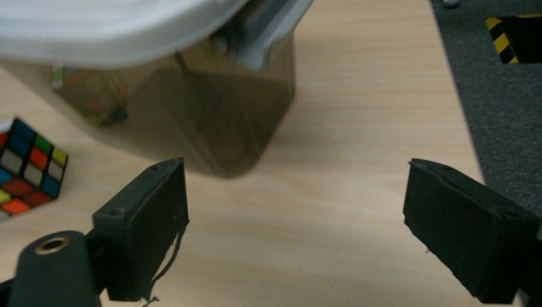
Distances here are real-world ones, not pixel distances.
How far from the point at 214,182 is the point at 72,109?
137 mm

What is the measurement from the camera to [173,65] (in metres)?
0.13

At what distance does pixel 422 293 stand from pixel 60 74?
0.819ft

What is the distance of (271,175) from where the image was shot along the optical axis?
0.691ft

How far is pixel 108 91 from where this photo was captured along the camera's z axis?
0.17m

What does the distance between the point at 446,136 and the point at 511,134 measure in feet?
3.14

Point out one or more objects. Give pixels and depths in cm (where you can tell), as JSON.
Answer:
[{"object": "clear storage box", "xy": [192, 109]}, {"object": "colourful puzzle cube", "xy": [26, 166], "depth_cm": 22.3}]

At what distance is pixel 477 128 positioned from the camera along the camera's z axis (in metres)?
0.94

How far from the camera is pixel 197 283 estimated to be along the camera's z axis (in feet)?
0.56

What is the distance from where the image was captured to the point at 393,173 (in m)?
0.19

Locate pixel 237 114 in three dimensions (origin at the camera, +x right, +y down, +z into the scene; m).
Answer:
(-0.021, -0.024, 0.176)

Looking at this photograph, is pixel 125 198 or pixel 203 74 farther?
pixel 203 74

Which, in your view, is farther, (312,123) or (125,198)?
(312,123)

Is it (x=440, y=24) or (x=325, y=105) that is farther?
(x=440, y=24)

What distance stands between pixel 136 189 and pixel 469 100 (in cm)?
123.4

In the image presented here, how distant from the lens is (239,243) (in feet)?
0.60

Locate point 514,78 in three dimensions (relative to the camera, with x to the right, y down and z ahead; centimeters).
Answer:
(91.9, -28.1, 103.9)

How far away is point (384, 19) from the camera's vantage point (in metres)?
0.32
